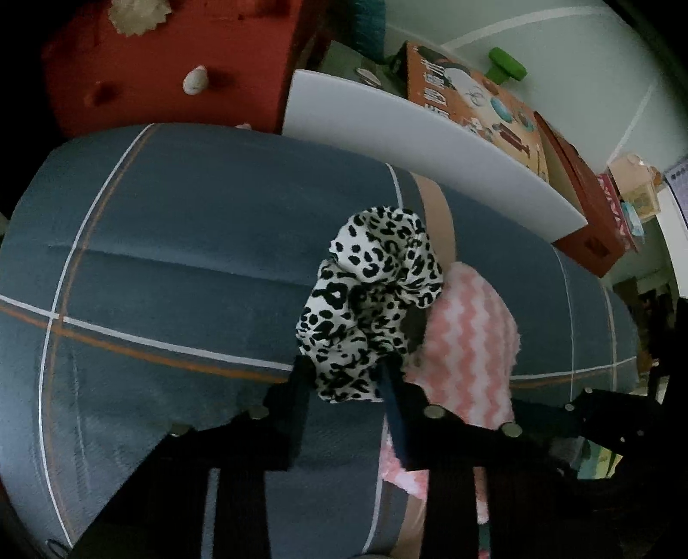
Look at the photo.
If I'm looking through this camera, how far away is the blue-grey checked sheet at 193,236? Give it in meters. 0.121 meters
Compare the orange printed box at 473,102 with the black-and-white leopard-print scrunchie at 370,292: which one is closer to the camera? the black-and-white leopard-print scrunchie
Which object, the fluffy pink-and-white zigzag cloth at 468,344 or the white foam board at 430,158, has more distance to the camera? the white foam board
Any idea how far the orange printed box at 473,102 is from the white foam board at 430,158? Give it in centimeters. 13.7 centimeters
